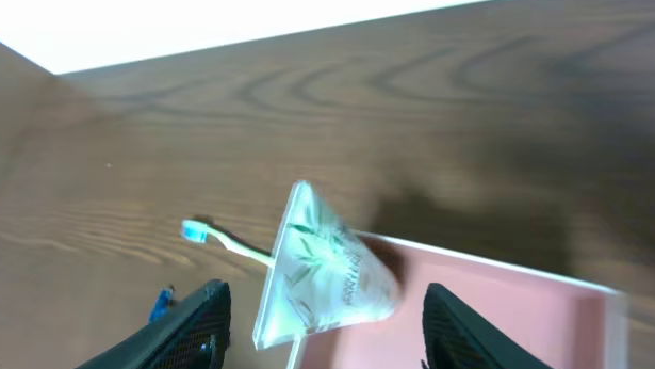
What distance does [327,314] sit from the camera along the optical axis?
0.174 m

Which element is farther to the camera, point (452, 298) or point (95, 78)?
point (95, 78)

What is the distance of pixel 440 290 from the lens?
8.6 centimetres

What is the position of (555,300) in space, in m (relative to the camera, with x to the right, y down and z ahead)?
(0.187, 0.095, 0.284)

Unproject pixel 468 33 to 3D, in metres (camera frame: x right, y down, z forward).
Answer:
(0.163, -0.175, 0.400)

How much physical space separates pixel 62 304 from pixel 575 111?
0.672 meters

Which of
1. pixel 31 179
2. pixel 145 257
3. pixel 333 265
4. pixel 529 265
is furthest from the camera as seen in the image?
pixel 31 179

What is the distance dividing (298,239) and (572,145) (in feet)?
0.976

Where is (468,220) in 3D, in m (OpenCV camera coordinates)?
(0.135, 0.034, 0.333)

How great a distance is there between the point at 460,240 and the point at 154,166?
427 mm

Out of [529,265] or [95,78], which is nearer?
[529,265]

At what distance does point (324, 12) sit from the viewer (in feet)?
1.479

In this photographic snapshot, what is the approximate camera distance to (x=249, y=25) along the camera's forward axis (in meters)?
0.494

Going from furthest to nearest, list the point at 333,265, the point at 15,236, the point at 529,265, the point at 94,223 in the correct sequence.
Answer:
the point at 15,236 → the point at 94,223 → the point at 529,265 → the point at 333,265

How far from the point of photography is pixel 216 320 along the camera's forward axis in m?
0.084

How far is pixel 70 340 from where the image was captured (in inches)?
17.71

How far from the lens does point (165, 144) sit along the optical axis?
1.684ft

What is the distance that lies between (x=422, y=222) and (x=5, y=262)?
65.5cm

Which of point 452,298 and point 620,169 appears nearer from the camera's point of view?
point 452,298

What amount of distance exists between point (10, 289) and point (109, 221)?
0.668 feet

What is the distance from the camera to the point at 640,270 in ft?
0.906

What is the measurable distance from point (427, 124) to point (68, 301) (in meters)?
0.533

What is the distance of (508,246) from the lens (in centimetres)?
31.3
